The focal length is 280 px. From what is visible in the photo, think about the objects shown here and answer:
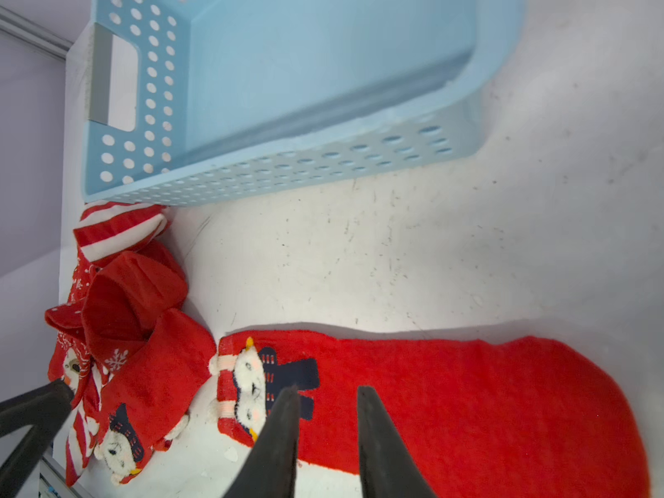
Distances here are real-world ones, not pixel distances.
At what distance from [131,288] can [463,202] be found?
11.61 inches

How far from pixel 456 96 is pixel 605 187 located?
0.314 ft

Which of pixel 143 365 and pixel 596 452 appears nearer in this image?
pixel 596 452

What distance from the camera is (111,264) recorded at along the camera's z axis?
26.1 cm

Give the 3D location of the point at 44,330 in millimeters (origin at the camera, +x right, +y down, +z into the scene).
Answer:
(-526, 138, 496)

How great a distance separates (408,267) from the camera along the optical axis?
16.6 centimetres

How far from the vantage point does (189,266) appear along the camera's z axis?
28.3 cm

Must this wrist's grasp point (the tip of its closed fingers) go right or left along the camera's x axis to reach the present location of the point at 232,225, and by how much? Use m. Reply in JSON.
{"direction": "left", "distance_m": 0.088}

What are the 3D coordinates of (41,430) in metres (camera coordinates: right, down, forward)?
(-0.169, 0.098, 0.159)

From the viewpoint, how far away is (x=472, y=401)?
140 millimetres

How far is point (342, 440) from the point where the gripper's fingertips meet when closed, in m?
0.104

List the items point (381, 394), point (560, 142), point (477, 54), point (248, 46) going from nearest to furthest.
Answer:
point (477, 54) → point (560, 142) → point (381, 394) → point (248, 46)

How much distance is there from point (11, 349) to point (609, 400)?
0.753 metres

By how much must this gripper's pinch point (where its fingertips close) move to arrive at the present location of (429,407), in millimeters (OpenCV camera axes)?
(53, 29, 54)

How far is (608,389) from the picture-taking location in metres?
0.115

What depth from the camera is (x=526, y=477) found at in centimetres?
13.0

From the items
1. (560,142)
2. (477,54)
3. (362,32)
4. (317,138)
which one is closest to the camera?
(477,54)

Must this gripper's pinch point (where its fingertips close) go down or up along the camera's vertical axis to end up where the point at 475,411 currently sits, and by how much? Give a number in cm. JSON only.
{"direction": "down", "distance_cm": 2.5}

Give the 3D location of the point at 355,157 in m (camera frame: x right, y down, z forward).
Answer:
(0.011, -0.042, 0.137)

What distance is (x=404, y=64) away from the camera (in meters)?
0.170

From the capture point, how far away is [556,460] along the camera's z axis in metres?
0.124

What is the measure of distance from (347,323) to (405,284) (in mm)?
46

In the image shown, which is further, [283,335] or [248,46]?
[248,46]

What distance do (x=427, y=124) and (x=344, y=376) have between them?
0.141m

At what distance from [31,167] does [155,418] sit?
1.793ft

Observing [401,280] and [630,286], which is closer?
[630,286]

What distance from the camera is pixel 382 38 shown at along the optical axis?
0.177 meters
